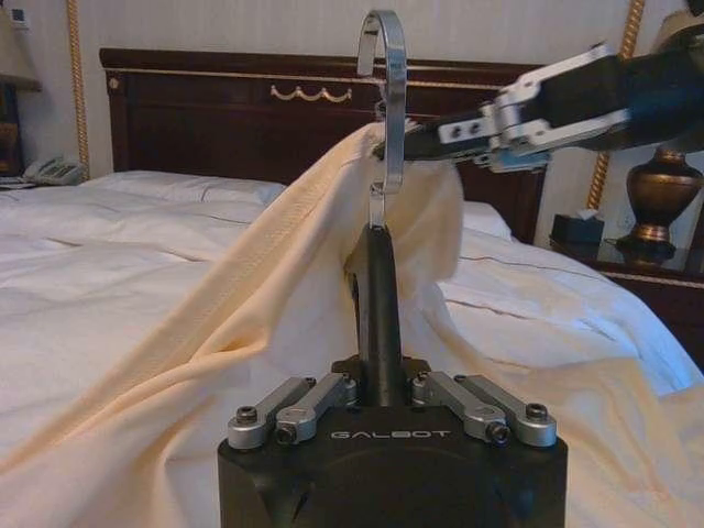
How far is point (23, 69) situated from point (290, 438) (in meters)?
2.451

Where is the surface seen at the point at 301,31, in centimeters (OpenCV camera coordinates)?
(-21.8, -98.1, 177.4)

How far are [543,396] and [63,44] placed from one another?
250.7 centimetres

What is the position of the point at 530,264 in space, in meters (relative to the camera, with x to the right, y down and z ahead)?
(0.358, -0.010, 0.881)

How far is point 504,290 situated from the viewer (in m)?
0.776

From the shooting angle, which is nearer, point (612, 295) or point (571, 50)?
point (612, 295)

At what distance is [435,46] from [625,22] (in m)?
0.670

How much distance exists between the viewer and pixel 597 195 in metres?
1.689

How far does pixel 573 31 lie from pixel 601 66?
1.724 meters

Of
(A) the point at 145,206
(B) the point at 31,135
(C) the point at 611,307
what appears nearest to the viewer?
(C) the point at 611,307

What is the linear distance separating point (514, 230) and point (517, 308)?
111.6 centimetres

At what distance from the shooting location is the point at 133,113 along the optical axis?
196.1cm

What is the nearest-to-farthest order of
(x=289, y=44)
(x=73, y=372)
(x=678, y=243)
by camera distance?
(x=73, y=372) → (x=678, y=243) → (x=289, y=44)

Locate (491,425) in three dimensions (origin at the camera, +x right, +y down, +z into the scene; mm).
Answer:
(42, 48, 134)

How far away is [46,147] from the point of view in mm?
2164

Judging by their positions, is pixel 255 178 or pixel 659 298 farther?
pixel 255 178

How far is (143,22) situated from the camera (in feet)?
6.239

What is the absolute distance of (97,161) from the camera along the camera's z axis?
2120 mm

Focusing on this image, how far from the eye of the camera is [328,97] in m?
1.768

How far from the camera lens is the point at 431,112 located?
5.625 feet

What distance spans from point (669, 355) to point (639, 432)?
1.442 ft

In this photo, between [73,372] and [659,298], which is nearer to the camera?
[73,372]

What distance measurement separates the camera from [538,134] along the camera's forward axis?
0.211m
